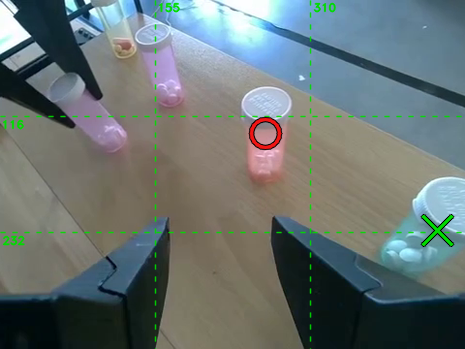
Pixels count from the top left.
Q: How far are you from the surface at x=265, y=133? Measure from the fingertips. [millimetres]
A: Something like 79 mm.
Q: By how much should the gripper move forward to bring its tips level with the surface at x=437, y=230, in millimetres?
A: 9 mm more.
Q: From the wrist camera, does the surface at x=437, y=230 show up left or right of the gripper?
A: The answer is right.
